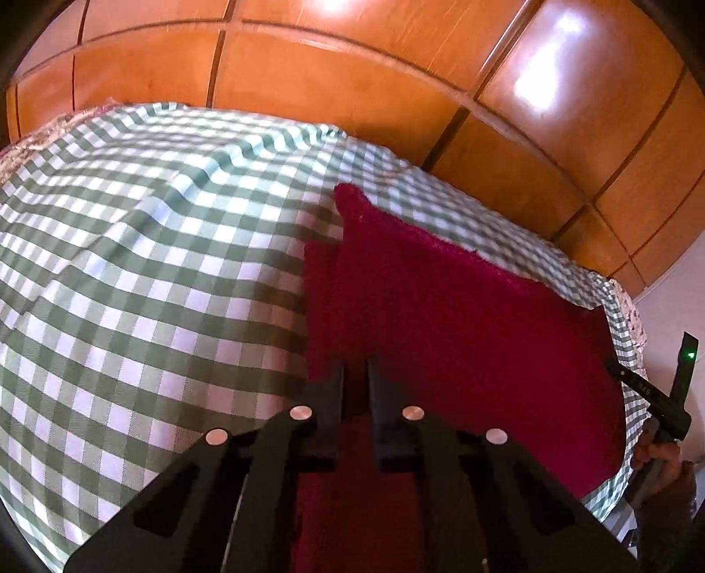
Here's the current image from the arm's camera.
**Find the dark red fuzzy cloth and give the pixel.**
(463, 326)

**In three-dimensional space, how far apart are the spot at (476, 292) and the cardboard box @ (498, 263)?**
I can't see the cardboard box here.

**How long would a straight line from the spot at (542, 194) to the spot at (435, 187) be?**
Approximately 29.4 cm

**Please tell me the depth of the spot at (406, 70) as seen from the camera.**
Approximately 29.2 cm

